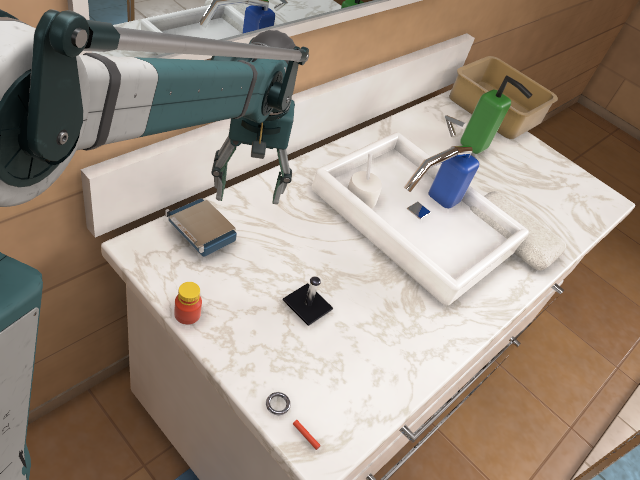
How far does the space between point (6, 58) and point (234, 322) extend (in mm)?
1123

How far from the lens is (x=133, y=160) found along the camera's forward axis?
1.445 m

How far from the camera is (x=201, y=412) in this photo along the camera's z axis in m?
1.599

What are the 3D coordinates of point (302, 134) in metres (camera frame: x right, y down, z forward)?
(-0.056, -0.337, 1.889)

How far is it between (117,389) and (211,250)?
0.848 meters

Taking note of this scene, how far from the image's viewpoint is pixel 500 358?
2.504 m

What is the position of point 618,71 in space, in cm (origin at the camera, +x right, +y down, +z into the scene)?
(199.7, -112.8, 395.2)

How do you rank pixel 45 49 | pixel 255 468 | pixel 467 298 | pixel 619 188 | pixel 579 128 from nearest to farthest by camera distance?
pixel 45 49, pixel 255 468, pixel 467 298, pixel 619 188, pixel 579 128

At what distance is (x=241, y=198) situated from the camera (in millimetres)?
1723

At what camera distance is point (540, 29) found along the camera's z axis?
2854 mm

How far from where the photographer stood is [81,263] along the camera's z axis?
1.604 m

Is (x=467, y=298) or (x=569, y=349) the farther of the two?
(x=569, y=349)

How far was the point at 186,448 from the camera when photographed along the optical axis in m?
1.839

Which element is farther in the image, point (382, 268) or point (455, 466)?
point (455, 466)

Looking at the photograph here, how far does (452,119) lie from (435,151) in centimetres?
36.3

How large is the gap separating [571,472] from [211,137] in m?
1.793

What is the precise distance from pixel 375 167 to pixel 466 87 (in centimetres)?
64.9

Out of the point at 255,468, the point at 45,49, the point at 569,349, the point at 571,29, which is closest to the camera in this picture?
the point at 45,49

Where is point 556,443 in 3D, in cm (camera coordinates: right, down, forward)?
(91.3, 78.5, 228.0)

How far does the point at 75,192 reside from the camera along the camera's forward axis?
4.666ft

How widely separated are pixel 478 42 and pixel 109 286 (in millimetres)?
1753

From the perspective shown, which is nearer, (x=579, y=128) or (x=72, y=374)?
(x=72, y=374)

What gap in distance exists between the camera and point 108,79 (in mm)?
477
